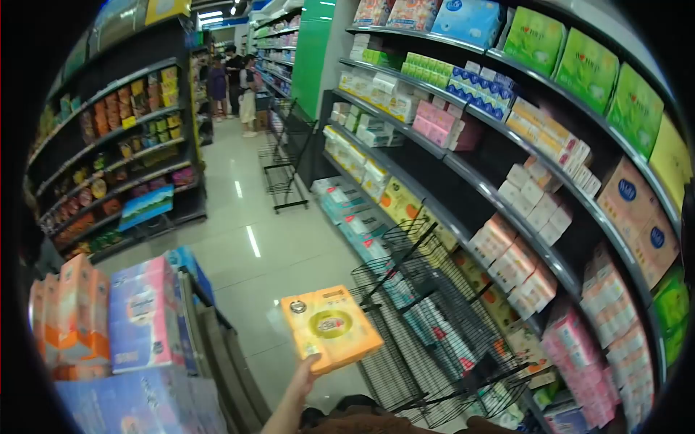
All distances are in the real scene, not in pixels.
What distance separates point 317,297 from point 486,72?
1178 mm

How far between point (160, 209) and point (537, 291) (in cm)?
271.0

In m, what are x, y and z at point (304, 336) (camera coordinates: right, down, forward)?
(-0.153, 0.291, 0.565)

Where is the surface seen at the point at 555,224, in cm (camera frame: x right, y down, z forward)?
(86.3, -3.8, 69.0)

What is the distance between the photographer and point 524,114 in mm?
665

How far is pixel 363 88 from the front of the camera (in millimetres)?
1468

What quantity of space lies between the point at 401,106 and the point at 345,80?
809 millimetres

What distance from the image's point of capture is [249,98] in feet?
11.100

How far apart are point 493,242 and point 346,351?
0.813m

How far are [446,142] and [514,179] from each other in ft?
1.423

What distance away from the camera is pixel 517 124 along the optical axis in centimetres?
70.4

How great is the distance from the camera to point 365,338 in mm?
625

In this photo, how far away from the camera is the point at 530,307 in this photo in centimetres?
75.8

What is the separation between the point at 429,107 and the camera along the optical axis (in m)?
1.043

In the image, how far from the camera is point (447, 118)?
1004 mm

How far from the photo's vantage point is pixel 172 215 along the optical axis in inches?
67.55

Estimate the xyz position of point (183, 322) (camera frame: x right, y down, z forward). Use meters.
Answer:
(-0.571, 0.293, 0.511)
